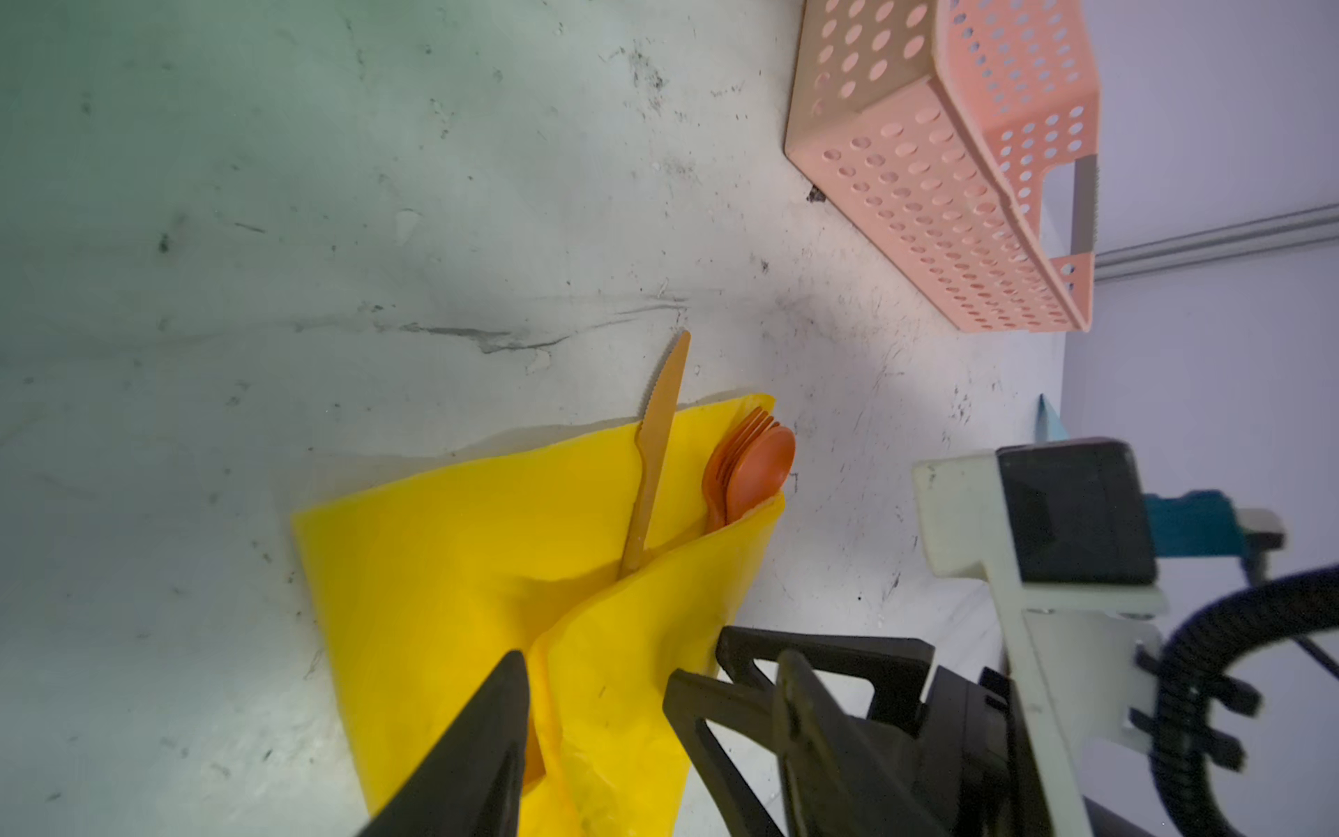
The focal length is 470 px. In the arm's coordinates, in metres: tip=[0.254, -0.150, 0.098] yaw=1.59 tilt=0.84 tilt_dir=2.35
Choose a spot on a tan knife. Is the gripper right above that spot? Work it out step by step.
Tan knife: at (653, 434)
Where the gripper would land: (502, 592)
Gap right in the image ~ 0.061 m
Gap up in the image ~ 0.049 m
Image right, in the arm's axes = (cos(yaw), sin(yaw)) = (cos(1.59), sin(1.59)) = (-0.019, 1.000)
Image up, in the arm's axes = (-sin(yaw), cos(yaw)) = (-1.000, -0.019)
Move = gap right * image right + gap up * image up = 0.061 * (-0.019, 1.000) + 0.049 * (-1.000, -0.019) = (-0.050, 0.060) m
Goal = tip + move = (0.254, -0.150) + (-0.050, 0.060) = (0.204, -0.090) m
Length of the move = sqrt((-0.050)**2 + 0.060**2) = 0.078 m
Lined up (within 0.02 m)? 0.078 >= 0.02, so no
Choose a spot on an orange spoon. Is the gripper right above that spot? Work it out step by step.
Orange spoon: at (760, 472)
Where the gripper would land: (502, 592)
Gap right in the image ~ 0.116 m
Gap up in the image ~ 0.033 m
Image right, in the arm's axes = (cos(yaw), sin(yaw)) = (cos(1.59), sin(1.59)) = (-0.019, 1.000)
Image up, in the arm's axes = (-sin(yaw), cos(yaw)) = (-1.000, -0.019)
Move = gap right * image right + gap up * image up = 0.116 * (-0.019, 1.000) + 0.033 * (-1.000, -0.019) = (-0.035, 0.115) m
Goal = tip + move = (0.254, -0.150) + (-0.035, 0.115) = (0.219, -0.035) m
Length of the move = sqrt((-0.035)**2 + 0.115**2) = 0.120 m
Lined up (within 0.02 m)? 0.120 >= 0.02, so no
